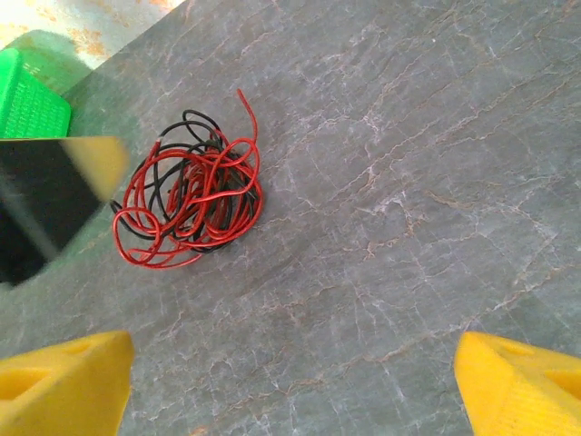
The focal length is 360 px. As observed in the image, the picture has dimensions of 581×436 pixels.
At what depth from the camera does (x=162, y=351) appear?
1.059 ft

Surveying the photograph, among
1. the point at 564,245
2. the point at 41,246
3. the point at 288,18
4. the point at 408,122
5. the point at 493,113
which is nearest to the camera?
the point at 41,246

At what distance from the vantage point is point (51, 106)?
52.0cm

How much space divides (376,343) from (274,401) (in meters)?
0.087

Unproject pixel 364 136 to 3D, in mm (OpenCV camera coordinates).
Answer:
(54, -60, 273)

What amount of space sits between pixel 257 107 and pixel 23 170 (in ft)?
0.738

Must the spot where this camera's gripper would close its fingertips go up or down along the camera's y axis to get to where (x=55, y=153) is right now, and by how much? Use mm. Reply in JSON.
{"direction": "up", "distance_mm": 64}

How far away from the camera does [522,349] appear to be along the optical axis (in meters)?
0.079

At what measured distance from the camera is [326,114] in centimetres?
29.8

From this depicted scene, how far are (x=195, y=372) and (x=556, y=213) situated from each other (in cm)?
28.3

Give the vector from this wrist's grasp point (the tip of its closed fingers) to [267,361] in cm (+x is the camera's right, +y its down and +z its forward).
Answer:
(-2.0, 7.4, 17.1)

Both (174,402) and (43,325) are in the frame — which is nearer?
(174,402)

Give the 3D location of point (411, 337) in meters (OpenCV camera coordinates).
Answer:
(0.072, 0.075, 0.217)

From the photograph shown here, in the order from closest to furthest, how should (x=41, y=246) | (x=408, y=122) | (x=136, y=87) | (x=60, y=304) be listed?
(x=41, y=246) → (x=408, y=122) → (x=60, y=304) → (x=136, y=87)

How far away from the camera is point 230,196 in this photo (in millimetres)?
305

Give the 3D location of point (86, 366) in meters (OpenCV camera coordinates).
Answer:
(-0.044, 0.032, 0.074)

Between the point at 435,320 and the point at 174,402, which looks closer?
the point at 435,320

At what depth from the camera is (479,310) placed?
0.202m

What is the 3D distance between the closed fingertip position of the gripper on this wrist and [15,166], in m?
0.144

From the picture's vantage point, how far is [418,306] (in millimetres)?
220

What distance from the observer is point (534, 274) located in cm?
19.4

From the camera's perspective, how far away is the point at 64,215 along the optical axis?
16.7 centimetres

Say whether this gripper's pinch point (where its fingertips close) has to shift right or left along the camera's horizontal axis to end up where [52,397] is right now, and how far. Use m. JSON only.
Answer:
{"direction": "left", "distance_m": 0.044}

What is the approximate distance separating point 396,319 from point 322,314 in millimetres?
52

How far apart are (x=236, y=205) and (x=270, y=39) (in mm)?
184

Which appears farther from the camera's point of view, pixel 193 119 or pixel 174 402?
pixel 193 119

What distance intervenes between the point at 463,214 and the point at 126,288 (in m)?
0.331
